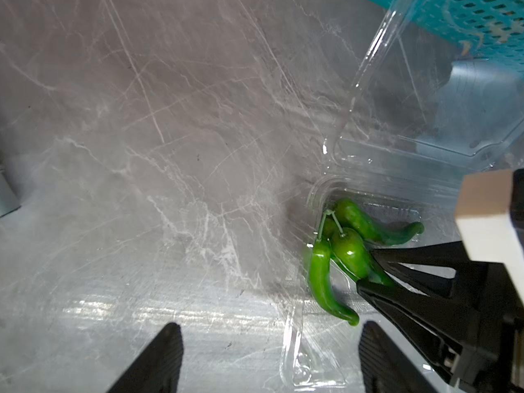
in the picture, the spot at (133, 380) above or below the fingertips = below
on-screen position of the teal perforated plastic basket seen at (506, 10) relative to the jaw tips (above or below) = above
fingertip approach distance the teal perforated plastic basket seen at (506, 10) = 14.8 centimetres
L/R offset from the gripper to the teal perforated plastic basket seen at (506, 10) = right 15.5 centimetres
